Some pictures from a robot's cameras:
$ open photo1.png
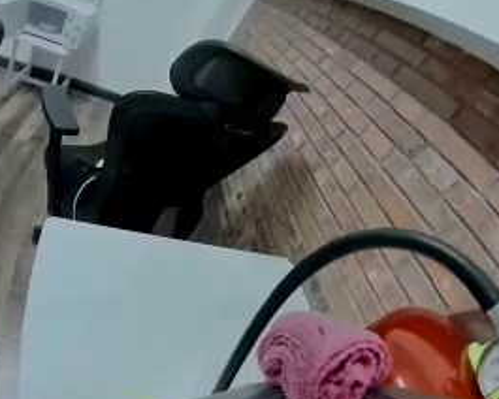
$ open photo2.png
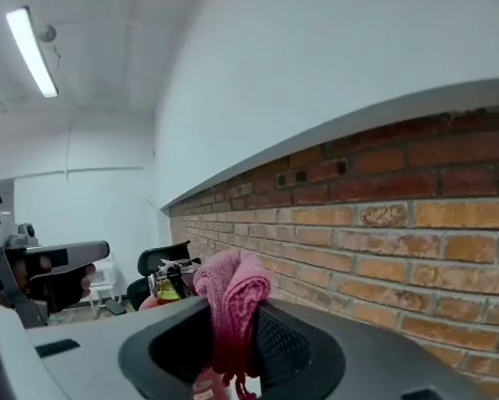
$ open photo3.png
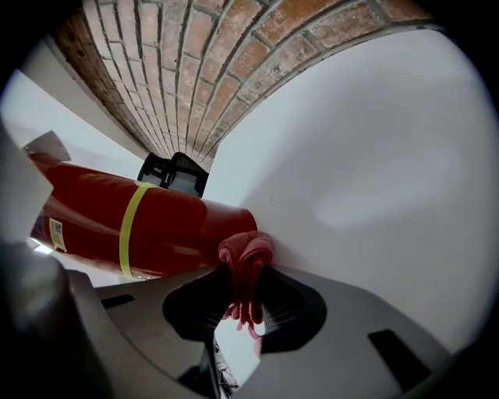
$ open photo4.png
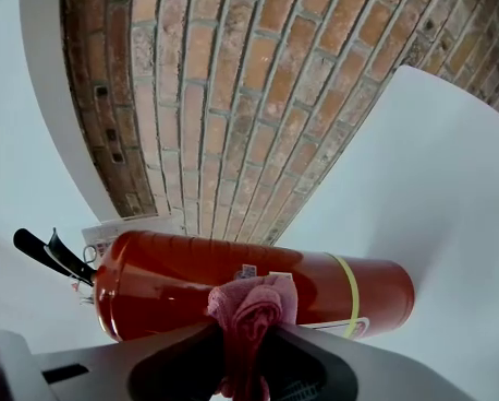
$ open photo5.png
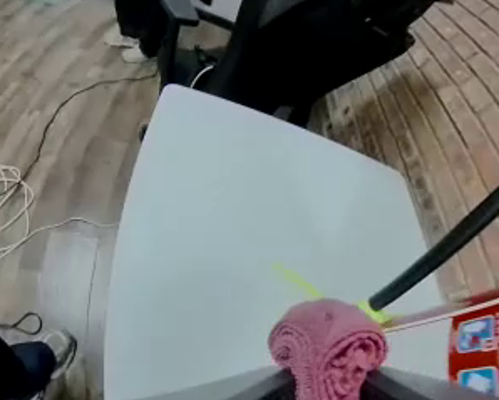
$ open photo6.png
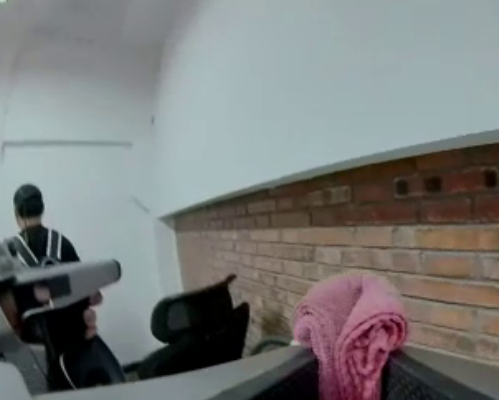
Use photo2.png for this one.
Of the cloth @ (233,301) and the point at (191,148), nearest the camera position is the cloth @ (233,301).
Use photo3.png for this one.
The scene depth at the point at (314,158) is 11.0cm.
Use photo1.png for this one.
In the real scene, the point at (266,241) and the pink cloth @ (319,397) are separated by 87.4cm, point to point.
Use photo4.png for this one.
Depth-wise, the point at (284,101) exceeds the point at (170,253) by 22.7cm.
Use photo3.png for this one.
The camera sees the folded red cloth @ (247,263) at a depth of 9.3cm.
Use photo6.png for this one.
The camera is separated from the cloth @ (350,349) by 8.1cm.
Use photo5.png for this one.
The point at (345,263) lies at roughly 37.9cm from the camera.
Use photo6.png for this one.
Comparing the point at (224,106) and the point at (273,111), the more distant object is the point at (224,106).
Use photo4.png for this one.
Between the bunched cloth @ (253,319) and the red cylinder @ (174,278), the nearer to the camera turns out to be the bunched cloth.
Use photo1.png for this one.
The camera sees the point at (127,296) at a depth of 49.2cm.
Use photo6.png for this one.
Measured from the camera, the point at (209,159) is 114.3cm away.
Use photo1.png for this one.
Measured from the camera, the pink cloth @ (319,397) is 7.9cm away.
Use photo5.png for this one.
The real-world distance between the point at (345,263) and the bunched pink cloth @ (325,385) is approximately 32.9cm.
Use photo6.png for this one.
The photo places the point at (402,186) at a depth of 48.6cm.
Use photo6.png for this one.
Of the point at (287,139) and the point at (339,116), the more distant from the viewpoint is the point at (287,139).
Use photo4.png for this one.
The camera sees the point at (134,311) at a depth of 9.5cm.
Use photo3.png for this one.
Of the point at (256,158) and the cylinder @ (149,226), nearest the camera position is the cylinder @ (149,226).
